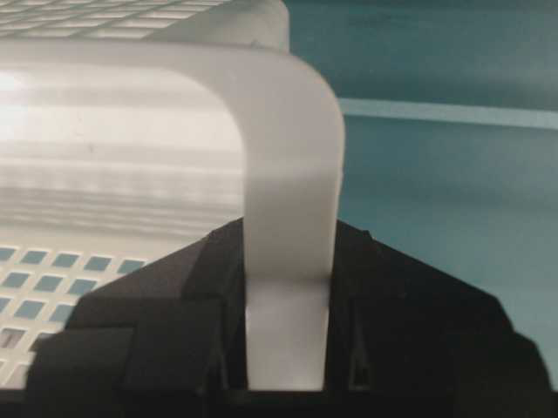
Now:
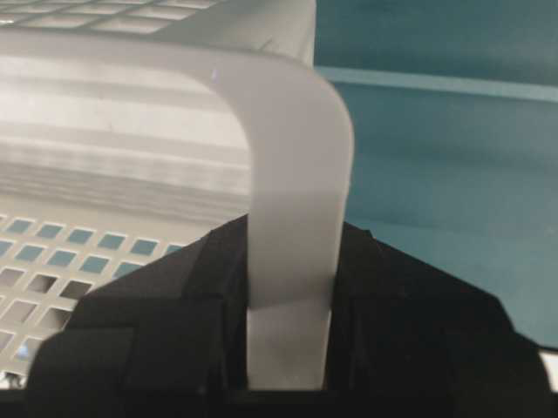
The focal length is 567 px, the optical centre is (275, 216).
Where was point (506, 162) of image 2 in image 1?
[532, 204]
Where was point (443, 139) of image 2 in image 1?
[455, 180]
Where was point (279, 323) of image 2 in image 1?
moved
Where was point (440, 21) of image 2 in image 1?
[450, 40]
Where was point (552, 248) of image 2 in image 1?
out of view
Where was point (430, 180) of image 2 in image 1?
[440, 227]
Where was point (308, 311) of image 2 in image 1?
moved
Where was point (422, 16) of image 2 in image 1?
[427, 35]
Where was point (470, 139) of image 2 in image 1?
[489, 179]
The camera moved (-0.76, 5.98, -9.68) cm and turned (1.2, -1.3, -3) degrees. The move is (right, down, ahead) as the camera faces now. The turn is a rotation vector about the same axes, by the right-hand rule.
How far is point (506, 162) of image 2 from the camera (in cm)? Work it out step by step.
Same point in image 1: (532, 204)
Lens distortion: small
Corrected for the turn = (532, 204) rotated by (-1.2, 1.3, 3) degrees = (548, 230)
Disparity in y = 230 - 162 = 68 px
Pixels from centre = 230 - 216 = 14 px
Depth = (focal length * move down - pixels from centre * move ahead) / disparity = (567 * 5.98 - 14 * (-9.68)) / 68 = (3390.66 - (-135.52)) / 68 = 3526.18 / 68 = 51.9 cm
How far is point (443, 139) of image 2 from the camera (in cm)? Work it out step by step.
Same point in image 1: (455, 180)
Lens distortion: small
Corrected for the turn = (455, 180) rotated by (-1.2, 1.3, 3) degrees = (470, 202)
Disparity in y = 202 - 139 = 63 px
Pixels from centre = 202 - 216 = -14 px
Depth = (focal length * move down - pixels from centre * move ahead) / disparity = (567 * 5.98 - (-14) * (-9.68)) / 63 = (3390.66 - 135.52) / 63 = 3255.14 / 63 = 51.7 cm
